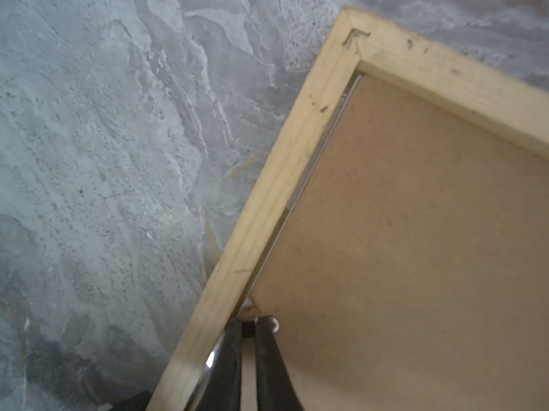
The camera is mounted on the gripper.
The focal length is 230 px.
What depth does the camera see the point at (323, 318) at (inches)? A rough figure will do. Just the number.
4
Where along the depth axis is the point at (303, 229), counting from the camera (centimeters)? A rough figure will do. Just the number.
10
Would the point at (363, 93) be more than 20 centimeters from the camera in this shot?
nope
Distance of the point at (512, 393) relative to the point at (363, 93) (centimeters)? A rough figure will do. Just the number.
12
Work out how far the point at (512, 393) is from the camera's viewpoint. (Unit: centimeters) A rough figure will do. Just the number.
10
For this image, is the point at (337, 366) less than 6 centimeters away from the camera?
nope
